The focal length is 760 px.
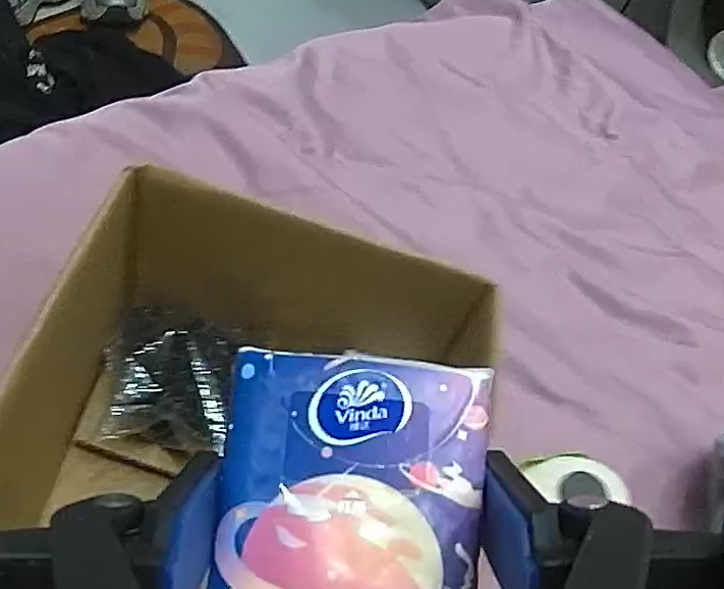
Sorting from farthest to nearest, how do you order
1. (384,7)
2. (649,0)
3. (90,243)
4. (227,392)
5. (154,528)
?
1. (384,7)
2. (649,0)
3. (227,392)
4. (90,243)
5. (154,528)

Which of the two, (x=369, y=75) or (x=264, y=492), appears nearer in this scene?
(x=264, y=492)

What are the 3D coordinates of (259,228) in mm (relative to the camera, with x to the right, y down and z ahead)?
(-40, -26, 295)

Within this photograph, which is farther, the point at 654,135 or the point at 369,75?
the point at 654,135

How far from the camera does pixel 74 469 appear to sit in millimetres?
293

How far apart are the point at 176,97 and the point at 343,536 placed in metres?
0.37

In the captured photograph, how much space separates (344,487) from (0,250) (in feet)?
0.94

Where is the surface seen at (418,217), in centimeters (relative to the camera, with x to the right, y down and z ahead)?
(3.2, -4.4, 43.4)

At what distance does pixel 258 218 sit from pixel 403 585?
0.20 meters

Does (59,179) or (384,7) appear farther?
(384,7)

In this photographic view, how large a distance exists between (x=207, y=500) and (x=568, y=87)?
501 millimetres

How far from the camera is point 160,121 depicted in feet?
1.36

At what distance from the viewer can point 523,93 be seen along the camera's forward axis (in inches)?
21.06

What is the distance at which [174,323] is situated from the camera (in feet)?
1.01

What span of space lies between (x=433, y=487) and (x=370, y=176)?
1.090ft

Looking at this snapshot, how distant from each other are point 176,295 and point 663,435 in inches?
10.38

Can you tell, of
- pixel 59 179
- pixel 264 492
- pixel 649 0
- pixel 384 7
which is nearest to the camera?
pixel 264 492

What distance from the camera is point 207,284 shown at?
319 millimetres

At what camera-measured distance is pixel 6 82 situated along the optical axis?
811mm

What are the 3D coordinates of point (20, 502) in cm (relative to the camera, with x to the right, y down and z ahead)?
(-12.3, 7.5, 24.7)

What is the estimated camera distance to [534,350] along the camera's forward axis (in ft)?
1.31

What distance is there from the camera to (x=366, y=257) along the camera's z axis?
0.967 feet

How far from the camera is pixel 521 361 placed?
1.290 feet
